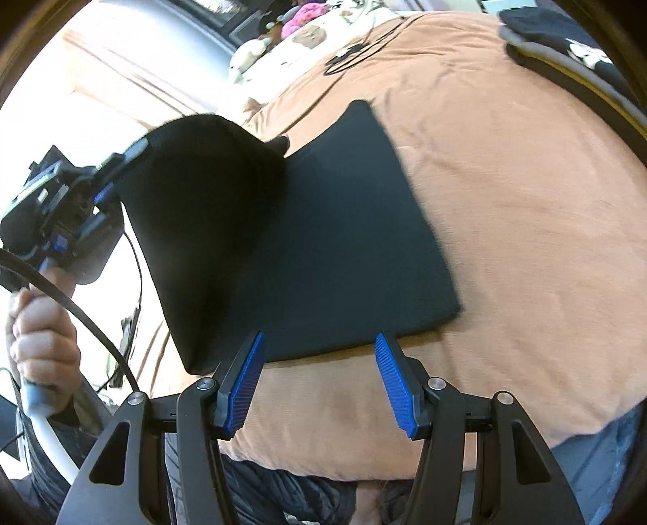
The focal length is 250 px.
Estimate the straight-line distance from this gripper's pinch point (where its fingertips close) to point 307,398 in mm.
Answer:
57

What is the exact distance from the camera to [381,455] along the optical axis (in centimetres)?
11.2

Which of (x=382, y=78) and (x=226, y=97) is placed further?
(x=226, y=97)

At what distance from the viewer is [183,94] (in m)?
1.189

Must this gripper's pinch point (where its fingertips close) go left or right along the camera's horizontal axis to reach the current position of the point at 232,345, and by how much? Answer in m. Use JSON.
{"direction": "left", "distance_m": 0.083}

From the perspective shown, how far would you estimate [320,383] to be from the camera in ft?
0.525

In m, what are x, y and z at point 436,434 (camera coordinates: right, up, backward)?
(0.031, -0.042, -0.054)

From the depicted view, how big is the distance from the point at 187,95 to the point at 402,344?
187.3cm

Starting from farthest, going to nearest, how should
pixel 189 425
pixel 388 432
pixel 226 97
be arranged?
pixel 226 97
pixel 388 432
pixel 189 425

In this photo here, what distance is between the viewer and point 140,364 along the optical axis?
485mm

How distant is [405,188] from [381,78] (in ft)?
1.088

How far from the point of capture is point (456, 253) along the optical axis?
0.140 metres

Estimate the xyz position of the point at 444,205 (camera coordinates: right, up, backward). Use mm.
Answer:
(86, 49, -162)

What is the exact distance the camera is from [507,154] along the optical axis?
0.449 ft

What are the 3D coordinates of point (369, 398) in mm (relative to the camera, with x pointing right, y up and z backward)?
(28, -70, -134)

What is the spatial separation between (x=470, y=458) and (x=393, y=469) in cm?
4.1

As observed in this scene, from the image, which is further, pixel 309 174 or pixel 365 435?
pixel 309 174

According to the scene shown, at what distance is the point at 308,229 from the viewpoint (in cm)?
23.2

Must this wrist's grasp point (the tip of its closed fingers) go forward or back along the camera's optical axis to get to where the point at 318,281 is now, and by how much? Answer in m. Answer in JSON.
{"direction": "forward", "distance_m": 0.068}

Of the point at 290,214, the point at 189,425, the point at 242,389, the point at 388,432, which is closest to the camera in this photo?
the point at 189,425

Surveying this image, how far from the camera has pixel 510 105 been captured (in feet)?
0.483

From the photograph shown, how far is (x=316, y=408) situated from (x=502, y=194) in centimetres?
18.6

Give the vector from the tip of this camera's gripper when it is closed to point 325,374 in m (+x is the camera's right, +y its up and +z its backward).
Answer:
(0.002, -0.028, -0.032)

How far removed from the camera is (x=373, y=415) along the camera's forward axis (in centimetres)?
12.8

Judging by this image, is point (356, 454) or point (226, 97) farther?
point (226, 97)

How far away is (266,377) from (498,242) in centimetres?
19.1

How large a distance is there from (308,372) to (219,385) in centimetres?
10.1
